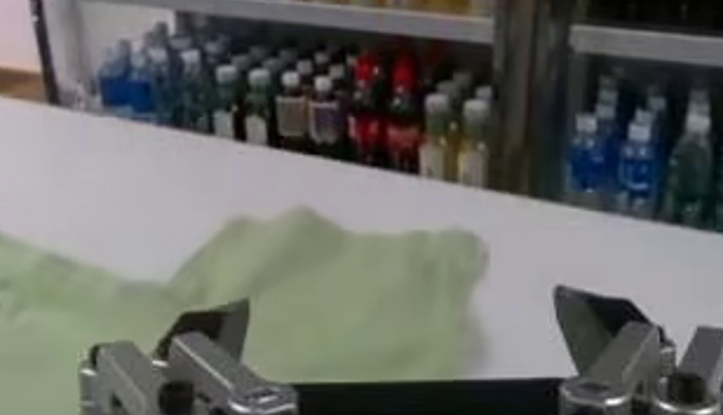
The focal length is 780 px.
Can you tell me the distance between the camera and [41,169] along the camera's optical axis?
59.4cm

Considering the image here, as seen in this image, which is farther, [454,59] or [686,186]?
[454,59]

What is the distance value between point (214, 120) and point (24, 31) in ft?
4.467

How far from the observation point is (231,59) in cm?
153.0

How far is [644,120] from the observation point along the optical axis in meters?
1.202

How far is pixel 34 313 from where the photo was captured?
0.430 m

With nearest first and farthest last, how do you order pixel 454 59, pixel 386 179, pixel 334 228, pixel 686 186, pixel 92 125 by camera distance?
pixel 334 228, pixel 386 179, pixel 92 125, pixel 686 186, pixel 454 59

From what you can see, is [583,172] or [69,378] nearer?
[69,378]

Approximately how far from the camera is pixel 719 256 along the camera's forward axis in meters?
0.455

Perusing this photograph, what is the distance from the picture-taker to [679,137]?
117.4cm

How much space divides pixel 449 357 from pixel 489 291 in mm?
66

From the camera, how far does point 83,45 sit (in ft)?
7.935

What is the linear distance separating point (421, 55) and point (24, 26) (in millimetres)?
1664

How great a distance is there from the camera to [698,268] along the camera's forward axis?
44.6 cm

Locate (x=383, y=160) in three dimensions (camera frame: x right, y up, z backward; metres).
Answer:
(0.041, 0.086, -1.398)

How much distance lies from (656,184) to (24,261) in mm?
973

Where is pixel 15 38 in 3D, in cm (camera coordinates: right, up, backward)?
(-115.0, 56.4, -257.9)

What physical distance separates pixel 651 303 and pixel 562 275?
0.051m

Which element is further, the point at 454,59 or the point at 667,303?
the point at 454,59

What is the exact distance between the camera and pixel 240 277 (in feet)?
1.469

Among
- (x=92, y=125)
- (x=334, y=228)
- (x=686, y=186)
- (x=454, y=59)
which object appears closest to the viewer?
(x=334, y=228)

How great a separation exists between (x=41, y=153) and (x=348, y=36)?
100.8cm

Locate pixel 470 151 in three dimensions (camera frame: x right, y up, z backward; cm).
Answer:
(18.5, 9.7, -131.0)
